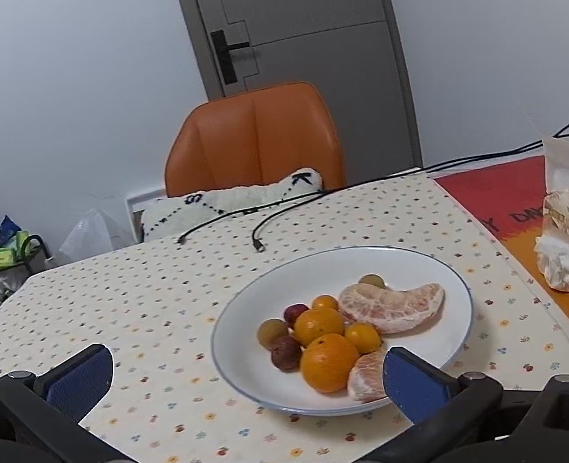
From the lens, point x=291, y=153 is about 99.6cm away.
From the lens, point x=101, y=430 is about 29.4cm away.
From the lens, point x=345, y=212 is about 58.4cm away.
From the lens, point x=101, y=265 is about 62.4cm away.
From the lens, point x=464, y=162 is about 65.7cm away.
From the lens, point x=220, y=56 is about 163.9cm away.
